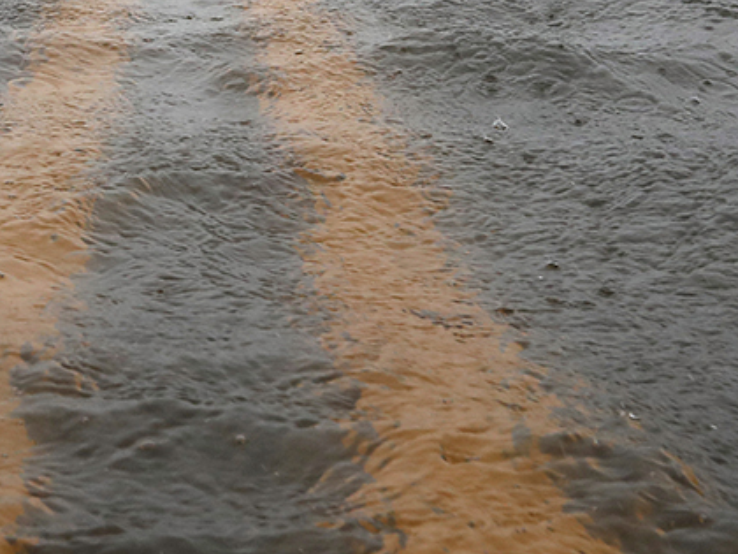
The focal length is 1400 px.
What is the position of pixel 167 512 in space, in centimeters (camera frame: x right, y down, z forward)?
(-21, 25, 145)

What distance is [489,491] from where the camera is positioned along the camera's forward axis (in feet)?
5.15

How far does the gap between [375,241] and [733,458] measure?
89 cm

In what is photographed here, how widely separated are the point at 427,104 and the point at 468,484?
1941 millimetres

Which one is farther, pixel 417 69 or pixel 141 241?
pixel 417 69

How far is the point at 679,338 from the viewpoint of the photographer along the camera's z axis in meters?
2.04

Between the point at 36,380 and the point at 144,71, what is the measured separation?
1.93 meters

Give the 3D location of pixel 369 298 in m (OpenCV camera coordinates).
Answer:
(0.00, 0.03, 2.14)

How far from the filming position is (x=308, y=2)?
14.8 feet

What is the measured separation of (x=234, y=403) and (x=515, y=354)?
43 centimetres

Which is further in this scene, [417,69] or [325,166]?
[417,69]

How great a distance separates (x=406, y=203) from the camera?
8.65 feet

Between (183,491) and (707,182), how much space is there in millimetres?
1603

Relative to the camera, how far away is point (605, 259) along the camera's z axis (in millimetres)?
2386

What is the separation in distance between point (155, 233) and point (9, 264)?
29 cm

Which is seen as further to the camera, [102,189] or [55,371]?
[102,189]

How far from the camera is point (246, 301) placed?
2088mm

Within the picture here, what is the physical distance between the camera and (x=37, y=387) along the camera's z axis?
67.7 inches

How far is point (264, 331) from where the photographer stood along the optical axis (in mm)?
1966

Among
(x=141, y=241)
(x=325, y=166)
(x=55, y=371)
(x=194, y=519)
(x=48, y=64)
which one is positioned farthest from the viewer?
(x=48, y=64)

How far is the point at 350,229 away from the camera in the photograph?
2.46m

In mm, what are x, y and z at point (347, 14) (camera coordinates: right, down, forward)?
(-71, -812, 4354)

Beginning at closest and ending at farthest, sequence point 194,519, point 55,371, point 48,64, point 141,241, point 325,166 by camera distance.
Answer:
point 194,519
point 55,371
point 141,241
point 325,166
point 48,64
